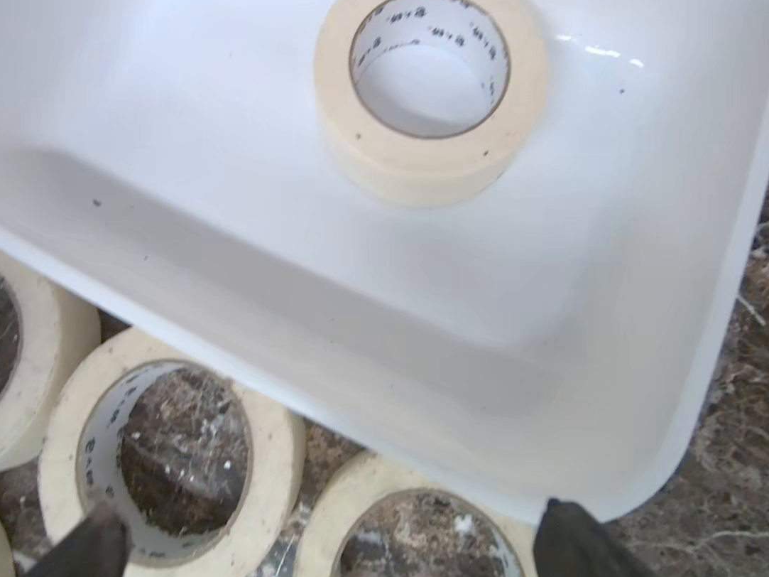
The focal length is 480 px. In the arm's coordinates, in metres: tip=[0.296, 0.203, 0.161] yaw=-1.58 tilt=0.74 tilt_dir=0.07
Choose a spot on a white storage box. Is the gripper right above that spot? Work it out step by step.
White storage box: at (173, 94)
Going straight down, the gripper lands at: (358, 460)
Gap right in the picture ≈ -0.112 m
Gap up in the picture ≈ 0.189 m
Picture right, in the arm's axes = (cos(yaw), sin(yaw)) = (cos(-1.58), sin(-1.58)) = (-0.009, -1.000)
Picture up, in the arm's axes = (-sin(yaw), cos(yaw)) = (1.000, -0.009)
Move = gap right × picture right + gap up × picture up = -0.112 × (-0.009, -1.000) + 0.189 × (1.000, -0.009) = (0.190, 0.110) m
Target = tip + move = (0.296, 0.203) + (0.190, 0.110) = (0.486, 0.313) m
Length of the move = √(0.190² + 0.110²) = 0.220 m
Lined up (within 0.02 m)? 0.220 ≥ 0.02, so no
